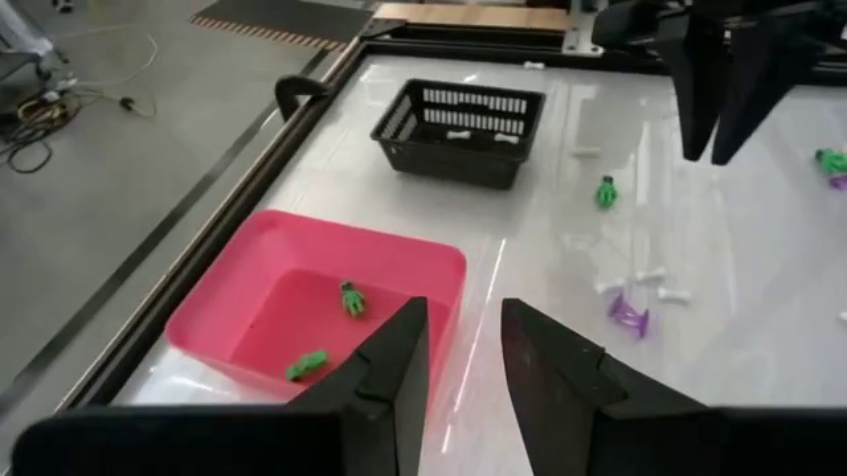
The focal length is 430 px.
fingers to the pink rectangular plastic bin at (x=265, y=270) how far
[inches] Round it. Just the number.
12
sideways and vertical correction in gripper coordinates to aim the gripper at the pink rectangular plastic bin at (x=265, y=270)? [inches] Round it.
left: 6 and down: 4
